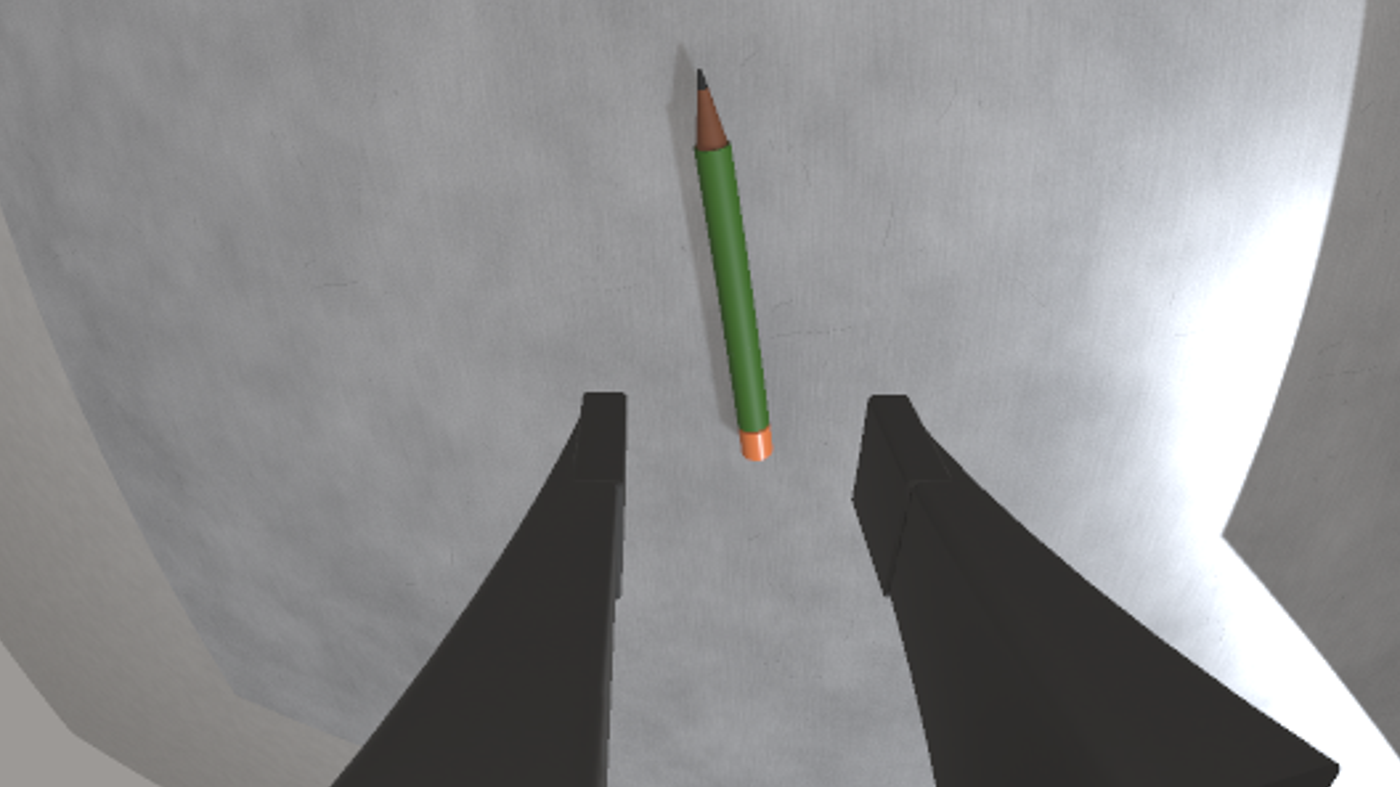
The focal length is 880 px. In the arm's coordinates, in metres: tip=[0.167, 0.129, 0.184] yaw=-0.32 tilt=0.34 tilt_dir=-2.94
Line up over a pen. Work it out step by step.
Pen: pixel (733, 276)
Spot straight below the gripper: (822, 198)
Error right in the picture ≈ -0.019 m
Error up in the picture ≈ -0.021 m
Picture right, in the arm's axes = (cos(yaw), sin(yaw)) = (cos(-0.32), sin(-0.32)) = (0.949, -0.315)
Picture up, in the arm's axes = (-sin(yaw), cos(yaw)) = (0.315, 0.949)
Move = error right * picture right + error up * picture up = -0.019 * (0.949, -0.315) + (-0.021) * (0.315, 0.949) = (-0.025, -0.014) m
Goal = tip + move = (0.167, 0.129) + (-0.025, -0.014) = (0.142, 0.115) m
Length of the move = sqrt((-0.025)^2 + (-0.014)^2) = 0.029 m
Lined up before moving (within 0.02 m)? 0.029 >= 0.02, so no
